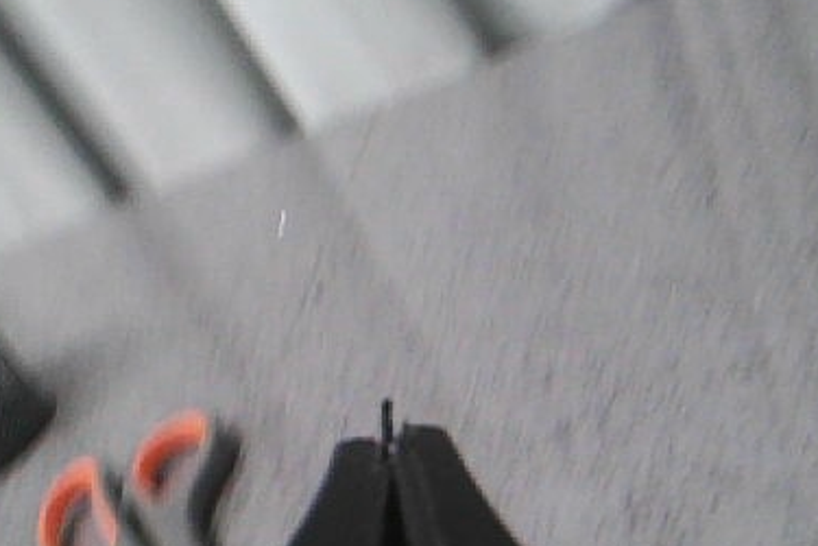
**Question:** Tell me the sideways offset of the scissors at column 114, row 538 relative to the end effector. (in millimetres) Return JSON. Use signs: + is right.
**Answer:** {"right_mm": -92}

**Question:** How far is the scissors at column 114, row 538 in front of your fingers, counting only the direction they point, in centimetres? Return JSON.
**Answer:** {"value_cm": 20.1}

